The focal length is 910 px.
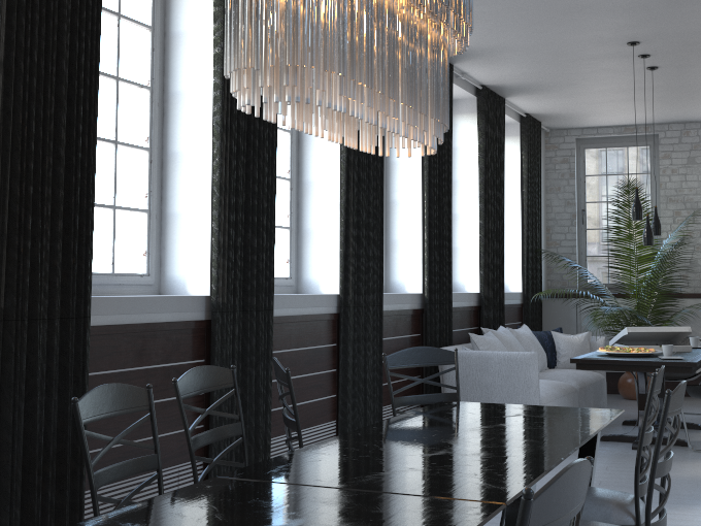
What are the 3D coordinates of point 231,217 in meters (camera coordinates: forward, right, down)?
(5.09, -0.66, -0.26)

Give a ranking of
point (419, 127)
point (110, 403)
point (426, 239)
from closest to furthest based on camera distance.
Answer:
1. point (419, 127)
2. point (110, 403)
3. point (426, 239)

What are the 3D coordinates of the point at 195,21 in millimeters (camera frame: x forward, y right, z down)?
(5145, -876, -1367)

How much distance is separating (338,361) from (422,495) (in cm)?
393

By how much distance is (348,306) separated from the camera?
21.0 ft

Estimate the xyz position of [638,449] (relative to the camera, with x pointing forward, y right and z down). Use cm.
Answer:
(331, 105, 67)

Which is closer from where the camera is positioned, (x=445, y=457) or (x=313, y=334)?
(x=445, y=457)

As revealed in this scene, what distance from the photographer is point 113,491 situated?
4.36 metres

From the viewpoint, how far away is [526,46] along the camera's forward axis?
25.1ft

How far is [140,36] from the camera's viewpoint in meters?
5.08

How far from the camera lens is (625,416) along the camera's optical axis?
8972 millimetres

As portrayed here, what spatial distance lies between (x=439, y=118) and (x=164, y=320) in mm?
2386

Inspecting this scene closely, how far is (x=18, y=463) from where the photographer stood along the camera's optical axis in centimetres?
374

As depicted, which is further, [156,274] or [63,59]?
[156,274]

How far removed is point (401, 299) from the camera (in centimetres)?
740

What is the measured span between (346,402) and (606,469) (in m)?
1.86

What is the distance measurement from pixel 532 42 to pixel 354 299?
2781 mm

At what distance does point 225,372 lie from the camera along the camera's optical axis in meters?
3.67

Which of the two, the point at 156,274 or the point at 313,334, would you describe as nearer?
the point at 156,274

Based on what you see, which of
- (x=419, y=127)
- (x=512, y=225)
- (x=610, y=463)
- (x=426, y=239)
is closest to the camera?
(x=419, y=127)

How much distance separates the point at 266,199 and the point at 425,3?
119 inches

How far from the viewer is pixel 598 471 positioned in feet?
20.6

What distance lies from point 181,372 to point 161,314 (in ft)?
1.16
